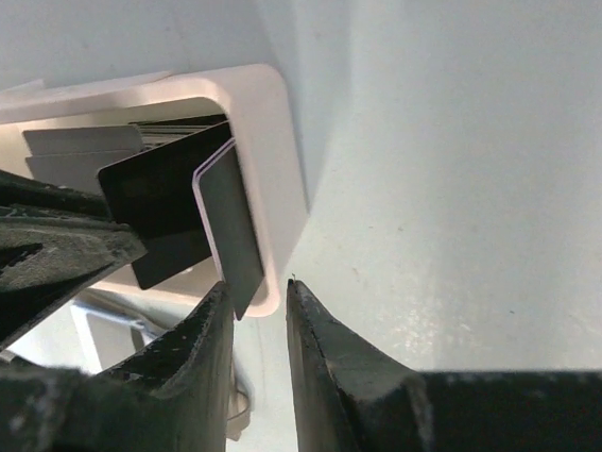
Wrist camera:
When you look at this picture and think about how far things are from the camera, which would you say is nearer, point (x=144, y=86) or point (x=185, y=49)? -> Point (x=144, y=86)
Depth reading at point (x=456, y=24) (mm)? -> About 162 millimeters
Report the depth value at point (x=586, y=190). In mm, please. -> About 170 millimeters
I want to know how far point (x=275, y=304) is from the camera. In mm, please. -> About 185 millimeters
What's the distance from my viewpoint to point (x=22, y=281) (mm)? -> About 152 millimeters
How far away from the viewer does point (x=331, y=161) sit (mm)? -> About 208 millimeters
